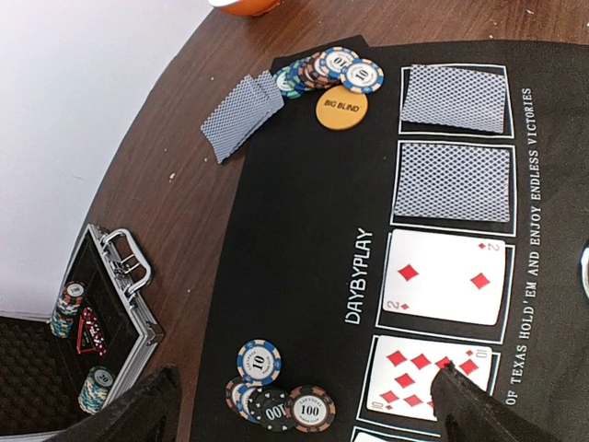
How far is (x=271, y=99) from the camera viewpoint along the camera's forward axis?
284 mm

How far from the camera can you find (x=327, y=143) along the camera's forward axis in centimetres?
26.3

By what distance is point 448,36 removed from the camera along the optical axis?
237mm

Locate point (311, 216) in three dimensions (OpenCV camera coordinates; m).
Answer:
(0.007, -0.011, 0.254)

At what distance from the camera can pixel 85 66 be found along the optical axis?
0.330 m

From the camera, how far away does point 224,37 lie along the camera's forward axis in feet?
1.231

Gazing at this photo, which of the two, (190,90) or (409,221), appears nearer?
(409,221)

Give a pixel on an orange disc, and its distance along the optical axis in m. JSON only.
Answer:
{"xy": [341, 109], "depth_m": 0.262}

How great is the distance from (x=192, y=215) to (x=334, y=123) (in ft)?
0.576

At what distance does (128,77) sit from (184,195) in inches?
9.85

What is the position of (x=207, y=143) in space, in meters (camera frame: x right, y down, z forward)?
(-0.110, -0.099, 0.334)

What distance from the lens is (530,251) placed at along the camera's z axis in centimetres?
17.9

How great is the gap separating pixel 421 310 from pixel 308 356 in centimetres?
9.5

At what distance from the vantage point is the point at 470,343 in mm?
185

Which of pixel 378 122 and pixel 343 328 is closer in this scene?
pixel 343 328

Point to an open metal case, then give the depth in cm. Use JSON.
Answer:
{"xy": [101, 313], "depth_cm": 35.6}

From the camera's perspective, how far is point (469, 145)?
21.0 cm

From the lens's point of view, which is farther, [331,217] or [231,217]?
[231,217]

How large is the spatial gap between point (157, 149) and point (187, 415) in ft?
1.083
